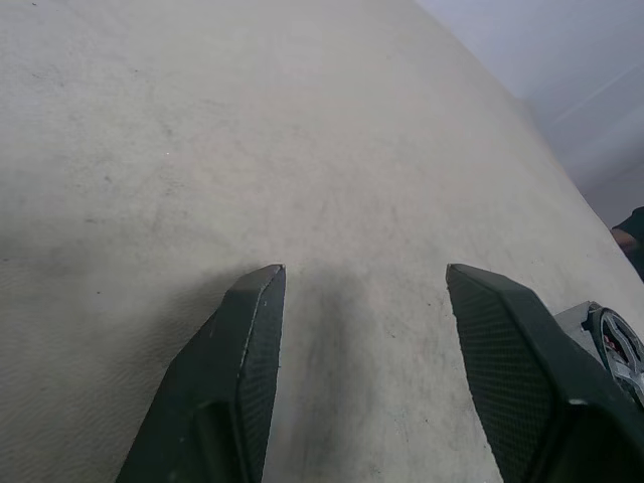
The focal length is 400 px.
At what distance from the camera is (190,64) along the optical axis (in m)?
0.15

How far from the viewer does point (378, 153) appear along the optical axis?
20.6 cm

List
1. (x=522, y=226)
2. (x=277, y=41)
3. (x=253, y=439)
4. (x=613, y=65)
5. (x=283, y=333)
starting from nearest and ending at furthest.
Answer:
(x=253, y=439), (x=283, y=333), (x=277, y=41), (x=522, y=226), (x=613, y=65)

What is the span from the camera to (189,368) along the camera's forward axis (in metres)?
0.07

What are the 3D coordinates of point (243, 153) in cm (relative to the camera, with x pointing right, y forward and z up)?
(-2.7, 13.6, 3.1)

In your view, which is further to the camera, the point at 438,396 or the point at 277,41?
the point at 277,41

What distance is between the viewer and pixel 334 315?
12.2 centimetres

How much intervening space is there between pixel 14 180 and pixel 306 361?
8.0 cm

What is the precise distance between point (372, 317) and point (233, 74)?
11.1 centimetres

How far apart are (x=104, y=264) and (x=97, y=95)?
0.06 metres

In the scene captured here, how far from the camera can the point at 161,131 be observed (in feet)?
0.39

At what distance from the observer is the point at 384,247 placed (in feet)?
0.53

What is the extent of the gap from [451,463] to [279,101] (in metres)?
0.15

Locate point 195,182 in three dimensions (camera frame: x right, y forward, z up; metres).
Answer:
(-0.037, 0.116, 0.018)

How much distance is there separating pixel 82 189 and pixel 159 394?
0.184 feet

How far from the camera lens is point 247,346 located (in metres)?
0.07

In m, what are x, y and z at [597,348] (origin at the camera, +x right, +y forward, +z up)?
(0.136, 0.193, -0.052)

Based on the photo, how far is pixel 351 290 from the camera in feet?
0.44

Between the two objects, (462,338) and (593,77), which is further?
(593,77)

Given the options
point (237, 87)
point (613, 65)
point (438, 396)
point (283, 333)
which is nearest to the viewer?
point (283, 333)

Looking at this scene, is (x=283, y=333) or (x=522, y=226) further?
(x=522, y=226)

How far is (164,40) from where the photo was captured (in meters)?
0.14

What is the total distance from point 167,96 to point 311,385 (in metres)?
0.10
